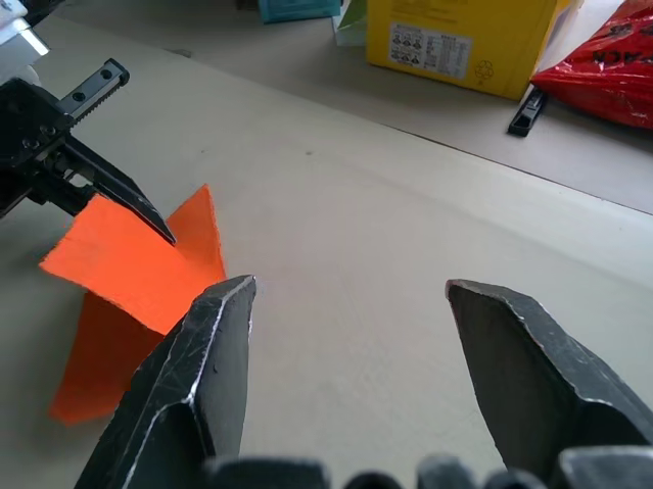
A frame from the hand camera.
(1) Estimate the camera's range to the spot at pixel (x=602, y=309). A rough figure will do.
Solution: 19 cm
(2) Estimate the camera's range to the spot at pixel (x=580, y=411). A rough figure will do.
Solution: 6 cm
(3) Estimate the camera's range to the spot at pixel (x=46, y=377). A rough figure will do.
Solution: 18 cm
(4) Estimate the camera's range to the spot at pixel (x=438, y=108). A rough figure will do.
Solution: 32 cm
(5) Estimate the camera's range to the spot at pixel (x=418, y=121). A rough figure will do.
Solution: 31 cm
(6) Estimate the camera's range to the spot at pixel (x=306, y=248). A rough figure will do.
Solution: 23 cm
